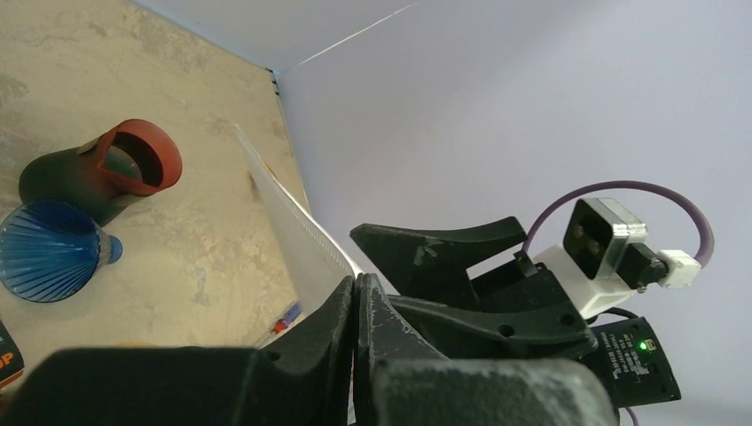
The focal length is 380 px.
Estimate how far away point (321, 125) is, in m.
0.917
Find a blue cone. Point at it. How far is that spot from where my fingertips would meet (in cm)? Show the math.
Where the fingertips would meet: pixel (361, 279), depth ≈ 14.8 cm
Blue cone: pixel (56, 246), depth ≈ 37.2 cm
Forward = object depth - fingertip depth = 37.2 - 14.8 = 22.4 cm
Right of the fingertips ≈ -31.4 cm
Down from the fingertips ≈ 0.5 cm
Total distance = sqrt(forward^2 + right^2 + down^2) = sqrt(22.4^2 + (-31.4)^2 + 0.5^2) = 38.6 cm
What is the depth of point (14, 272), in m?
0.344
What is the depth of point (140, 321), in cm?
44.2
